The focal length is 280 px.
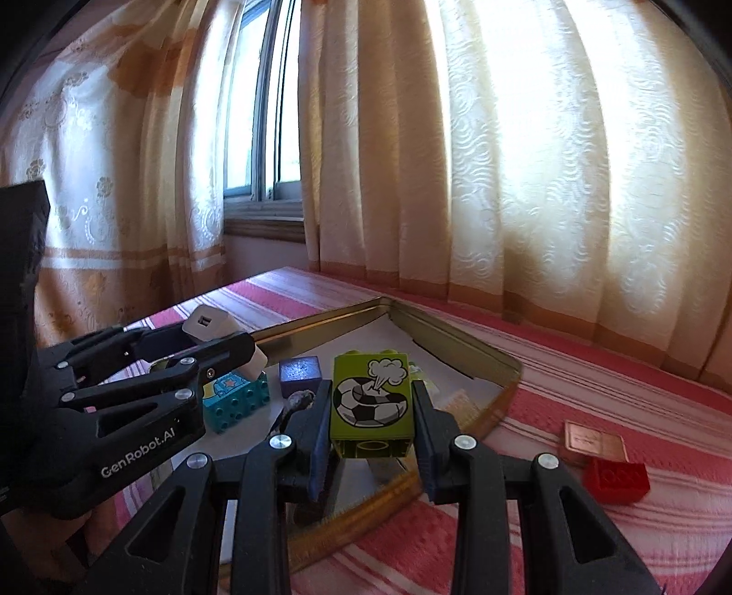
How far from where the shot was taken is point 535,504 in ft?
0.162

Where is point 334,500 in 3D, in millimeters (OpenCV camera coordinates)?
(-21, 130, 147)

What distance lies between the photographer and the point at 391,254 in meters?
0.494

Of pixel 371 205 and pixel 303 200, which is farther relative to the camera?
pixel 303 200

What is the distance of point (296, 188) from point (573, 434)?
872mm

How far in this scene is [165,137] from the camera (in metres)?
0.728

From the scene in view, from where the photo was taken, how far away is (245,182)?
0.900m

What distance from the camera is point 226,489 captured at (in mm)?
59

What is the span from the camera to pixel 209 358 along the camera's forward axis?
0.395ft

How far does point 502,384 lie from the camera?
233mm

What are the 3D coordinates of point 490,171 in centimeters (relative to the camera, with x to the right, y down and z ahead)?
(17.1, -17.7, 33.7)

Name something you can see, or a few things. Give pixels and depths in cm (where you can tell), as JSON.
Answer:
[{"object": "red brick", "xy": [618, 478]}, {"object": "lime-green toy brick", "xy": [372, 402], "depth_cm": 9.9}, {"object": "copper-coloured tile", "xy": [593, 442], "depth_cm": 15.7}, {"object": "gold-rimmed tray", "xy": [457, 341], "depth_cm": 27.8}, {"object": "purple block", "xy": [299, 374], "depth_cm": 24.3}]

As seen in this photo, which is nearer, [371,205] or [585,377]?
[585,377]

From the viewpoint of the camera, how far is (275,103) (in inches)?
29.03

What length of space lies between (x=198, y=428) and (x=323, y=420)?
0.150ft

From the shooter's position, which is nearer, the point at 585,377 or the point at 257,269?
the point at 585,377

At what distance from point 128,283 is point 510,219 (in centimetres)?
124.4

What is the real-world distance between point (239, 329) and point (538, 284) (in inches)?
15.81
